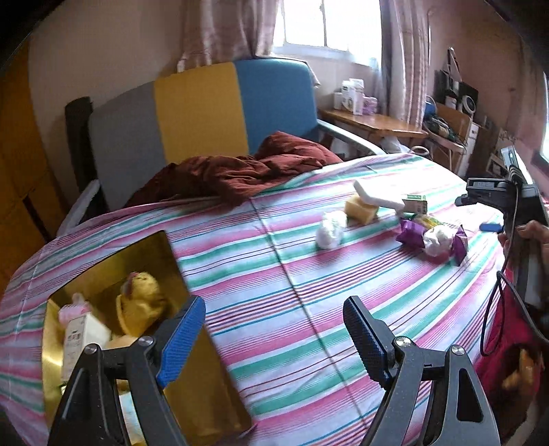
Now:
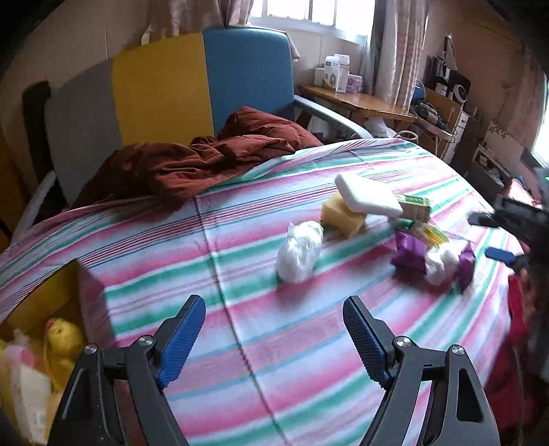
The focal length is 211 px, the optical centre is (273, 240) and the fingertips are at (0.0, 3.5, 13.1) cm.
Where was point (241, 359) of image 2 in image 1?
[294, 296]
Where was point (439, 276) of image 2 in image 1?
[435, 249]
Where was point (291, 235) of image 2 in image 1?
[325, 218]
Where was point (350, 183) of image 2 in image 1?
[364, 185]
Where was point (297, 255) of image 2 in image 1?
[330, 229]
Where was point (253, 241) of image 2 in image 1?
[298, 225]
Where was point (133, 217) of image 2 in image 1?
[199, 211]
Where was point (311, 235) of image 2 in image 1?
[338, 219]
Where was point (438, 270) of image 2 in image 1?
[433, 244]
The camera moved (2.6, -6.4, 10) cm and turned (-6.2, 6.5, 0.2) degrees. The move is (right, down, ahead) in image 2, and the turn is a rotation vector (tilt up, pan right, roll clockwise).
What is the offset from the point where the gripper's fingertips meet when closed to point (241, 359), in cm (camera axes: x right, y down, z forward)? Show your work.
Match in image 1: (294, 296)
Lens distortion: too large to triangulate
Depth ≈ 16.6 cm
Right of the camera ≈ -2.8 cm
Down from the camera ≈ 10.6 cm
From the fingertips = (right, down, depth) − fingertips = (-2.8, 10.6, 16.6) − (0.0, 3.5, 13.1) = (-2.8, 7.1, 3.5) cm
Between the fingers? no
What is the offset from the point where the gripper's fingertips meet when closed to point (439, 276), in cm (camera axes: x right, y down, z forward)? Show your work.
Match in image 1: (435, 249)
Lens distortion: too large to triangulate
Depth ≈ 20.7 cm
Right of the camera ≈ 21.3 cm
Down from the camera ≈ 4.7 cm
From the fingertips = (right, down, depth) − fingertips = (21.3, 4.7, 20.7) − (0.0, 3.5, 13.1) = (21.3, 1.2, 7.6) cm
Between the fingers? no
